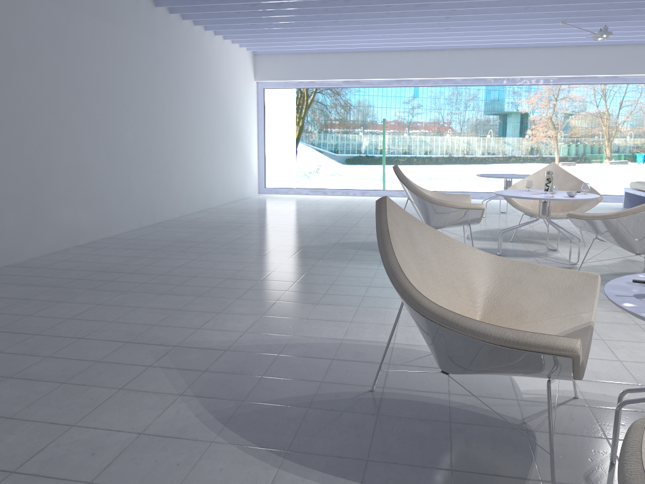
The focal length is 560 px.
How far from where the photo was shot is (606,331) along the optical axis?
9.39 ft

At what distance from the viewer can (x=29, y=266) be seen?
14.1 ft

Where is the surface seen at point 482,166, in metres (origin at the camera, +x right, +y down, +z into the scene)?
(3.15, -1.50, 11.02)

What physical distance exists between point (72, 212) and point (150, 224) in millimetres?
1424

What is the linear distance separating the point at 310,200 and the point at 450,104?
12.3ft

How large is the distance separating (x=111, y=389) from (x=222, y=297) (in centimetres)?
133

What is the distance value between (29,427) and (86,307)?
1421mm

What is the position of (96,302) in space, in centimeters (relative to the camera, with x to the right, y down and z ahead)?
(-135, 36, 334)

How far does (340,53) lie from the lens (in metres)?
9.47

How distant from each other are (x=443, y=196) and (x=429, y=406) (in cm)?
347

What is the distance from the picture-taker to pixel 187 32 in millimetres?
7192

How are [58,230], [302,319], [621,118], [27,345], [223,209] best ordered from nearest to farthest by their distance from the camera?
[27,345] → [302,319] → [58,230] → [223,209] → [621,118]

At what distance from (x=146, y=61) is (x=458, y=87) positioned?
661 cm

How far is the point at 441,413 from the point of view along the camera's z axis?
199cm

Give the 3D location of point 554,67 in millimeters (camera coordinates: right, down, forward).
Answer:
(3676, -2758, 8846)

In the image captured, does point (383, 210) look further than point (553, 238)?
No

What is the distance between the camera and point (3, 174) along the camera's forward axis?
425cm

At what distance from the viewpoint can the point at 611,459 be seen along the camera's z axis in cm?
167

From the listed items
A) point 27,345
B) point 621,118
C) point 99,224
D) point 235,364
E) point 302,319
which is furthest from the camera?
point 621,118

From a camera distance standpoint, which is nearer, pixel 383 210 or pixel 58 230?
pixel 383 210

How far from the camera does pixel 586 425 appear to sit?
6.28ft

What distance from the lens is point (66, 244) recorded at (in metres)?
5.00
